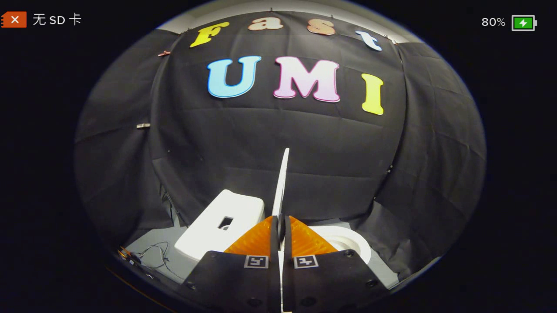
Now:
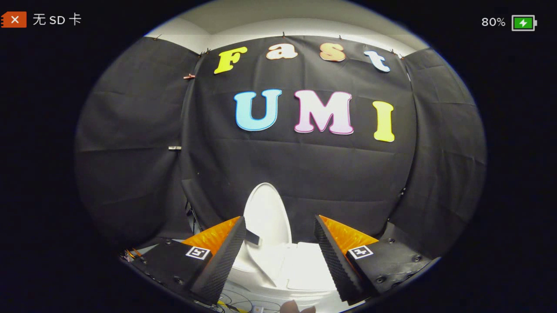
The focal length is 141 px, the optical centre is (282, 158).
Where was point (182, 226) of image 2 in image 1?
[160, 214]
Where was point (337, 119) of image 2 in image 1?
[323, 86]
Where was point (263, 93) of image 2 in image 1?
[241, 59]
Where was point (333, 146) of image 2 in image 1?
[317, 114]
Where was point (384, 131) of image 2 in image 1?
[373, 103]
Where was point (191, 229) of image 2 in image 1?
[169, 216]
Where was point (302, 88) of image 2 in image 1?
[284, 54]
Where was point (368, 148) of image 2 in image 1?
[355, 119]
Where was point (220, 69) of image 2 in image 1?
[197, 42]
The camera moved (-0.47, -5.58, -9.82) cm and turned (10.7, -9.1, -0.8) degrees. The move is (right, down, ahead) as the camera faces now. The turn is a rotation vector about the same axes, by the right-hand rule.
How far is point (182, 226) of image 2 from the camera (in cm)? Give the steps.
Match in image 1: (160, 214)
Lens distortion: too large to triangulate
Depth by eye: about 95.0 cm
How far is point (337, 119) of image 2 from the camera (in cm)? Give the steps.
Match in image 1: (323, 86)
Lens distortion: too large to triangulate
Depth by eye: about 80.9 cm
